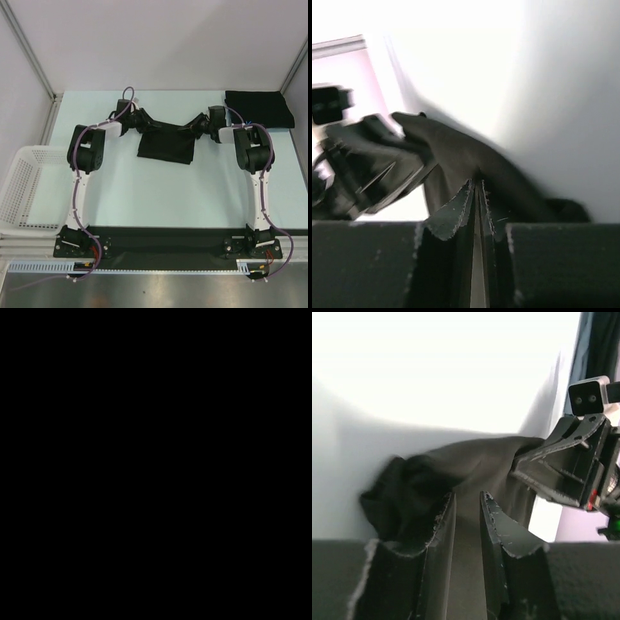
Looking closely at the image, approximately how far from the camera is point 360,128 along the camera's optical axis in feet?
0.950

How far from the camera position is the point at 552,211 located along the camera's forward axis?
4.82 inches

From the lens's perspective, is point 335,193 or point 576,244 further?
point 335,193

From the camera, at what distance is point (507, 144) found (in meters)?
0.153

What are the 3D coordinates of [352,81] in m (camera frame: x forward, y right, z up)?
(0.722, -0.330, 0.208)

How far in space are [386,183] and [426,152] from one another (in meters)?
0.057

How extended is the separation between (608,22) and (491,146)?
0.366ft

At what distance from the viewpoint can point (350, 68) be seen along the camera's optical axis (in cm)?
71.5

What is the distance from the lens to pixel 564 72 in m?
0.095

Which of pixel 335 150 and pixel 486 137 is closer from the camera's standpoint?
pixel 486 137

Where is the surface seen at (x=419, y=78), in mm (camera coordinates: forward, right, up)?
(298, -57, 90)

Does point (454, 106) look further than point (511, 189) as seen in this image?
Yes

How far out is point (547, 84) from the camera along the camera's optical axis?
0.106m

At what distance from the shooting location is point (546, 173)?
125mm

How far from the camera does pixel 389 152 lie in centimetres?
25.4

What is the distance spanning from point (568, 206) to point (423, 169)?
0.158 m

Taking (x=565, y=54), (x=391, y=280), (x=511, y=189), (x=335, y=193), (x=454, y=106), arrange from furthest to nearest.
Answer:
(x=335, y=193)
(x=454, y=106)
(x=511, y=189)
(x=565, y=54)
(x=391, y=280)

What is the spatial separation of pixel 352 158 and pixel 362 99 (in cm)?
52.4

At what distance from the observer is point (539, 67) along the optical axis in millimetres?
107

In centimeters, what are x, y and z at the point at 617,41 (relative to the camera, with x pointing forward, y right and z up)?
(7.2, 4.6, 3.4)

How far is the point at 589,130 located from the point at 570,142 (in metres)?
0.011

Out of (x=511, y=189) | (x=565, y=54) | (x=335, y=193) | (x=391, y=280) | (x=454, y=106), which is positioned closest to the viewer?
(x=391, y=280)

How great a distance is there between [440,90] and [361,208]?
0.153 metres
